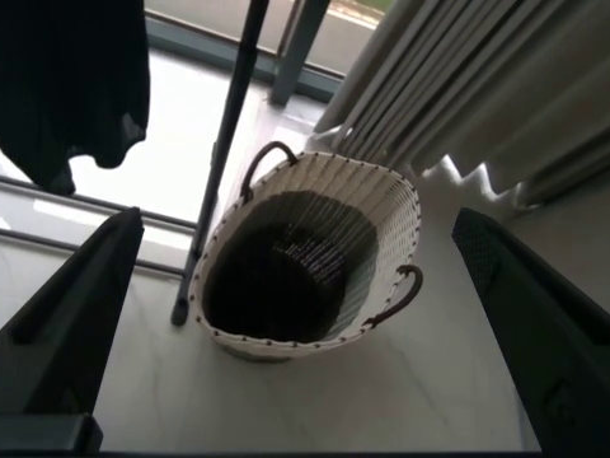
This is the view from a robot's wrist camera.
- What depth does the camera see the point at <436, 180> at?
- Close to 1.53 meters.
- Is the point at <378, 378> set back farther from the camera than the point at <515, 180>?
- No
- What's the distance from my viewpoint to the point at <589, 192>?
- Estimated at 1.30 meters.
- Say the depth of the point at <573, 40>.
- Maybe 0.99 meters.
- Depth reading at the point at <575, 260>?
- 1.28 meters, roughly.
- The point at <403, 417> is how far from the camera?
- I'd estimate 1.17 meters.
